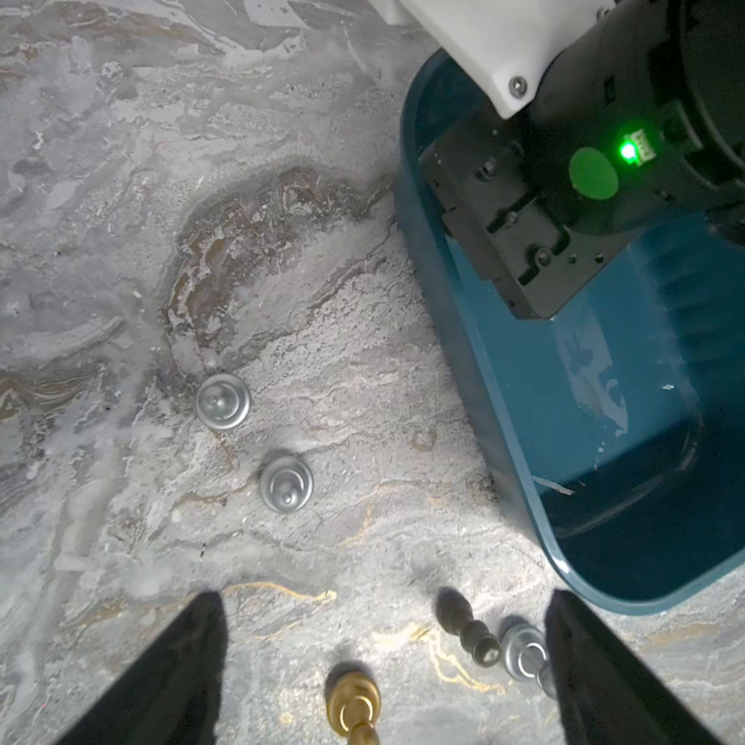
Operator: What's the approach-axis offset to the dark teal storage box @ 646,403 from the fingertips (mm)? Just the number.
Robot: 167
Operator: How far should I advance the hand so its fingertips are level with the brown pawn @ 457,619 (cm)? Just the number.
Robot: 7.9
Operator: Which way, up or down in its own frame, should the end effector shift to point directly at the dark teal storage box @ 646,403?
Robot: down
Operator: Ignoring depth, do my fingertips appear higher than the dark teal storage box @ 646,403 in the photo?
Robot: no
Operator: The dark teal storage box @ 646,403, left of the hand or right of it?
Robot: right
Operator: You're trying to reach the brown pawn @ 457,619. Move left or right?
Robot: right
